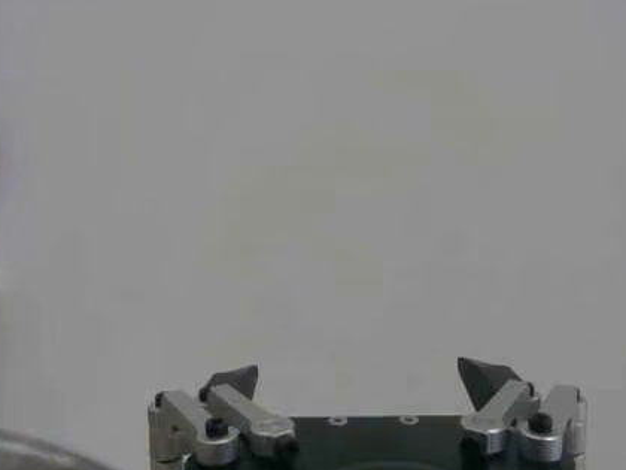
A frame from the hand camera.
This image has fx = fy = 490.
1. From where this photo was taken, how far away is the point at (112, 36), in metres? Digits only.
0.970
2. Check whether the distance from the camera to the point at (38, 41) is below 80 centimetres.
No.
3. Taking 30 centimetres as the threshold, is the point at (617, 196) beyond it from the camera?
Yes.
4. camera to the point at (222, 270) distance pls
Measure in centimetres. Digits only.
70.7
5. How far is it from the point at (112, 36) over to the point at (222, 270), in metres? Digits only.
0.562
